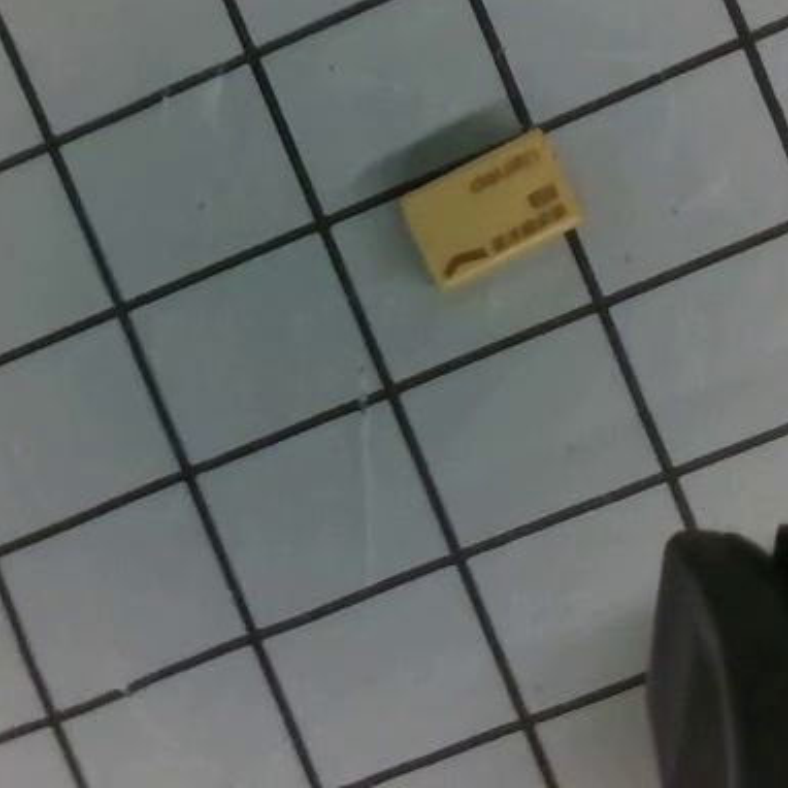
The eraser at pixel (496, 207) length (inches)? Best guess, 1.4 in.
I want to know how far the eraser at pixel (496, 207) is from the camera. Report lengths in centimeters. Estimated at 26.8 cm.
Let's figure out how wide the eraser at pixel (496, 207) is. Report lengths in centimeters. It's about 2.2 cm across.
